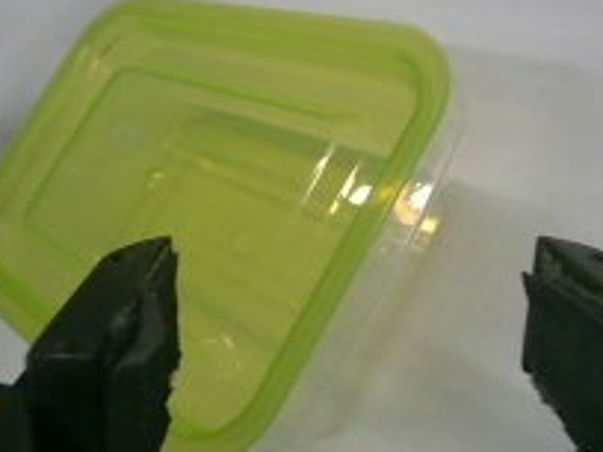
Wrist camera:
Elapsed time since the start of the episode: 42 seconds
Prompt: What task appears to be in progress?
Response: Possibly reaching to grasp an object.

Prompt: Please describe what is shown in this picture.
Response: A clear plastic container with a translucent green lid rests on a white surface, with the dark jaws of a gripper visible on either side.

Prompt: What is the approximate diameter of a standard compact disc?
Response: About 12 centimetres.

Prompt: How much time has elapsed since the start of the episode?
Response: The elapsed time is 42 seconds.

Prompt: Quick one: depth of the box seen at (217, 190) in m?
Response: 0.226

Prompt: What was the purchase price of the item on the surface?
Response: The price cannot be determined from the photo.

